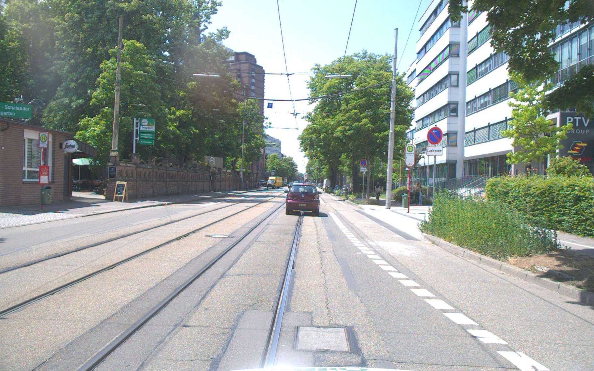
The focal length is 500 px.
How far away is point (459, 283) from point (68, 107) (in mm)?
39467

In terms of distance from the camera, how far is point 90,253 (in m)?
9.99

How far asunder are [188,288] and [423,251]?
6769mm

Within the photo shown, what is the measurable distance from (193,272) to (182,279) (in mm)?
654

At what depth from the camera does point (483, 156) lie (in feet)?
155

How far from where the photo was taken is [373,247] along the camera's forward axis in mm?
12275

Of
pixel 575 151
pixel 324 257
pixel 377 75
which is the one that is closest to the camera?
pixel 324 257

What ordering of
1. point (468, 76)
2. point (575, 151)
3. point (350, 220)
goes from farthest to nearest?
point (468, 76)
point (575, 151)
point (350, 220)

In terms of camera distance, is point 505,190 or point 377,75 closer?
point 505,190

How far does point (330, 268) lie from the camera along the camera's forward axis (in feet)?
29.0

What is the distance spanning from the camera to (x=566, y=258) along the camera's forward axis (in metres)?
9.79

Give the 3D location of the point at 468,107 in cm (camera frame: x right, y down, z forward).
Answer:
(1793, -771, 5388)

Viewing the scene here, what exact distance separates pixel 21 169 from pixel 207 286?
18.2 meters

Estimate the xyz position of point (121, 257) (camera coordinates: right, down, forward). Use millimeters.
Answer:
(-3483, 1379, 9664)

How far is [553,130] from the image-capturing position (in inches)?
904

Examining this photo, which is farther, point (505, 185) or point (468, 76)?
point (468, 76)

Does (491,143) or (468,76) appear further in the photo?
(468,76)

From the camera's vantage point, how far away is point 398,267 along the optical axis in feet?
30.6

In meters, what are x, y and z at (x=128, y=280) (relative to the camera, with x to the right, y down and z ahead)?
(-2.59, 1.40, 7.47)

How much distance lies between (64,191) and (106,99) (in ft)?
38.7

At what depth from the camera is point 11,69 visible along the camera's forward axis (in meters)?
51.2

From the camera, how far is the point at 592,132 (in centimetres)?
2799

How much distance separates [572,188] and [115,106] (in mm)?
30409
